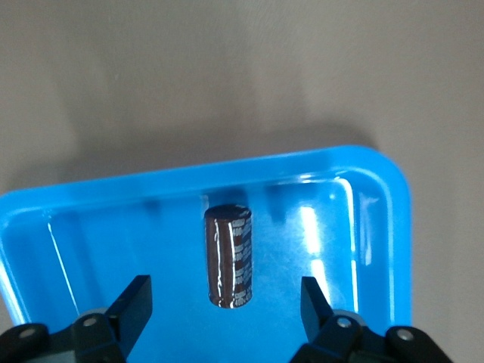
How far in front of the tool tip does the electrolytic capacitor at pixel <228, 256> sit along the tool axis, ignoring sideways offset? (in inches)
0.5 in
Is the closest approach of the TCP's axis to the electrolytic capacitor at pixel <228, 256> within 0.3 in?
No
